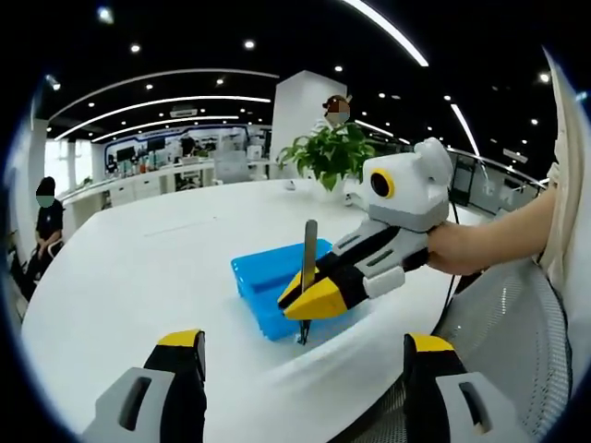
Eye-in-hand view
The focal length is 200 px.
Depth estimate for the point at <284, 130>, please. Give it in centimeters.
297.0 centimeters
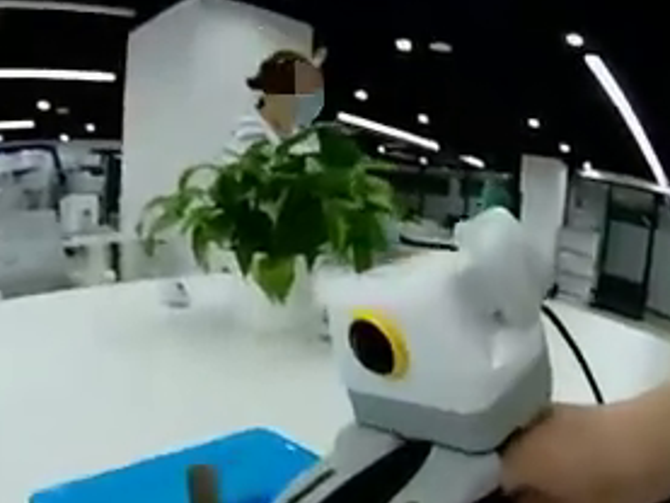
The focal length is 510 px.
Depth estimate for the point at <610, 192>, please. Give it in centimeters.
503.8 centimeters
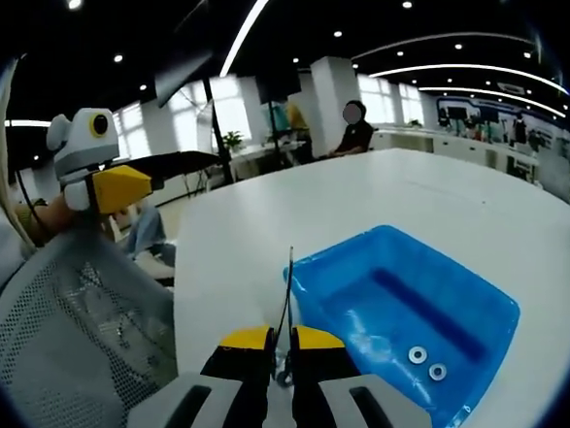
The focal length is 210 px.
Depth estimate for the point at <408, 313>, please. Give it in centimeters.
14.3 centimeters
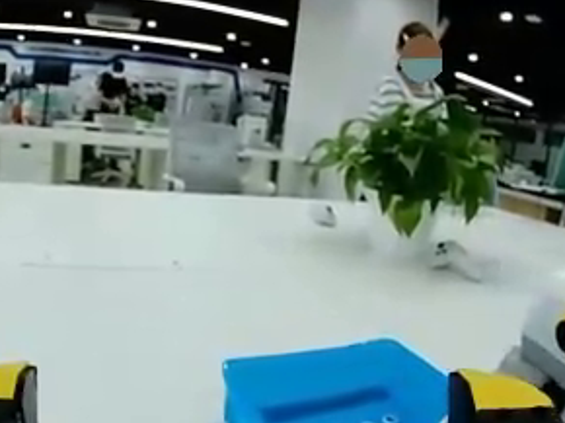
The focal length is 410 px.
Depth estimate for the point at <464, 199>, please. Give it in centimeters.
73.5 centimeters
